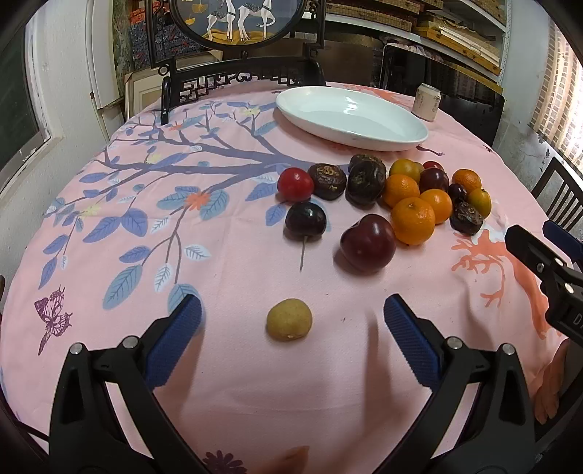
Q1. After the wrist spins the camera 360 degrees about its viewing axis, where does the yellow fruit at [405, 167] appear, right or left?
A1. Right

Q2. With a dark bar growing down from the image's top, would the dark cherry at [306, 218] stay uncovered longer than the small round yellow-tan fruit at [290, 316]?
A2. No

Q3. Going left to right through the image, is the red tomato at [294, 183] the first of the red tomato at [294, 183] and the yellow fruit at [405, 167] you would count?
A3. Yes

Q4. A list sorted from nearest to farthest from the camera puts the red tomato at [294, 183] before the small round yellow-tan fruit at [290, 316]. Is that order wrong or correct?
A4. Wrong

